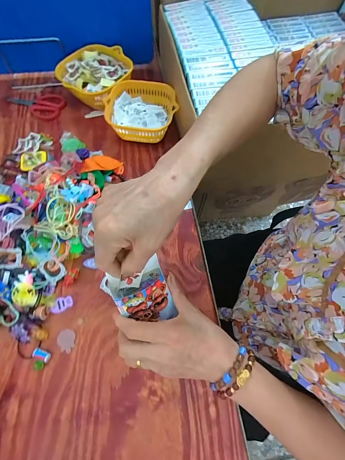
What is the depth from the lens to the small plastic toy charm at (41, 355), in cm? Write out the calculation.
Edge pixels: (33, 351), (50, 359)
True size parallel to the image plane ≈ 2.7 cm
Size in pixels = √((50 - 33)² + (359 - 351)²) = 19 px
Focal length ≈ 220 px
Depth = focal length · true size / size in pixels = 220 · 2.7 / 19 = 31.3 cm
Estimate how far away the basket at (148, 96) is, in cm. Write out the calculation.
Edge pixels: (104, 111), (177, 110)
True size parallel to the image plane ≈ 15.8 cm
Size in pixels = √((177 - 104)² + (111 - 110)²) = 73 px
Depth = focal length · true size / size in pixels = 220 · 15.8 / 73 = 47.6 cm
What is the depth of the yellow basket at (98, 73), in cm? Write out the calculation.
Edge pixels: (120, 46), (76, 98)
True size parallel to the image plane ≈ 15.6 cm
Size in pixels = √((120 - 76)² + (98 - 46)²) = 68 px
Depth = focal length · true size / size in pixels = 220 · 15.6 / 68 = 50.5 cm
